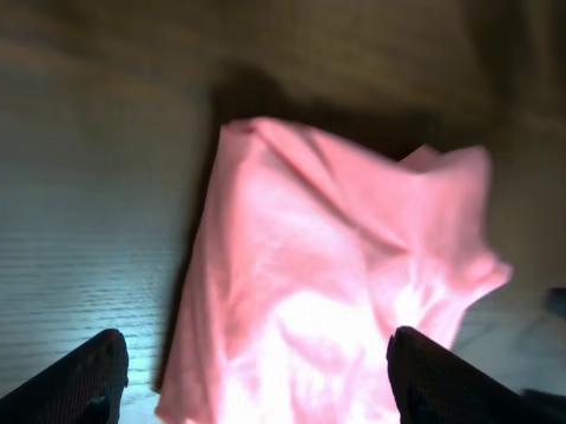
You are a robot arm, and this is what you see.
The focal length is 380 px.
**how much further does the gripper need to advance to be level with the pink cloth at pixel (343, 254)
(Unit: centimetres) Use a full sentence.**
Along the tool axis, the pink cloth at pixel (343, 254) sits beyond the tool tip by 10.3 centimetres.

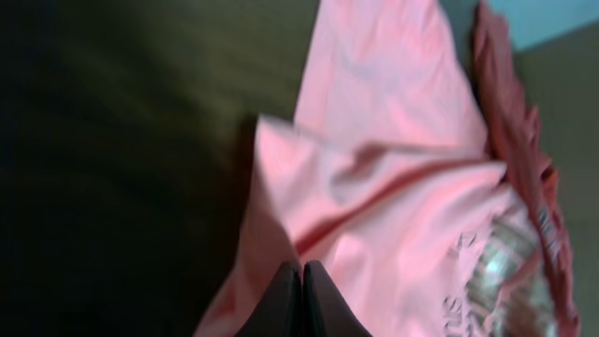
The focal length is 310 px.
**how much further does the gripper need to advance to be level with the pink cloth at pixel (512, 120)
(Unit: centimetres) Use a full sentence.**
Along the tool axis, the pink cloth at pixel (512, 120) sits beyond the tool tip by 30.3 centimetres.

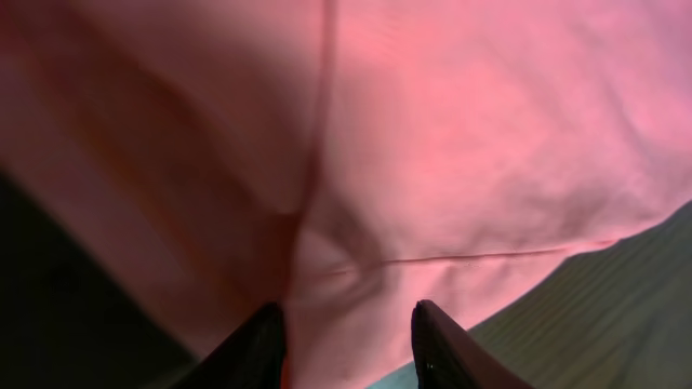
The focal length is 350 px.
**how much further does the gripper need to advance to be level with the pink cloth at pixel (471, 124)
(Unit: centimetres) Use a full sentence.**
Along the tool axis, the pink cloth at pixel (471, 124) sits beyond the tool tip by 4.6 centimetres.

